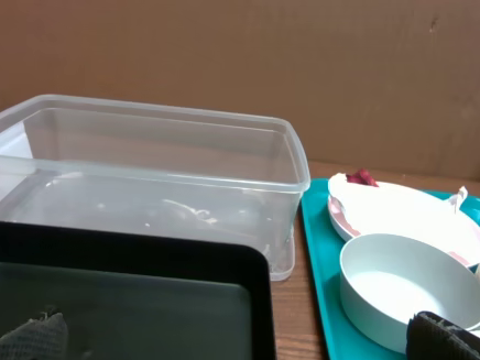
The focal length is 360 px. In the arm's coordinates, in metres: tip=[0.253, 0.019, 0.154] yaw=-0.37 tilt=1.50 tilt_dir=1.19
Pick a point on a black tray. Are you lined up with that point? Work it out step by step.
Black tray: at (161, 298)
Where the gripper would land if lowered straight down: below the picture
Error right in the picture ≈ -0.049 m
Error up in the picture ≈ 0.161 m
Picture right, in the arm's axes = (cos(yaw), sin(yaw)) = (cos(-0.37), sin(-0.37)) = (0.932, -0.362)
Picture up, in the arm's axes = (-sin(yaw), cos(yaw)) = (0.362, 0.932)
Move = error right · picture right + error up · picture up = -0.049 · (0.932, -0.362) + 0.161 · (0.362, 0.932) = (0.013, 0.168) m
Goal = tip + move = (0.253, 0.019) + (0.013, 0.168) = (0.266, 0.187) m
Distance to move = √(0.013² + 0.168²) = 0.169 m
Lined up (within 0.02 m)? 0.169 ≥ 0.02, so no
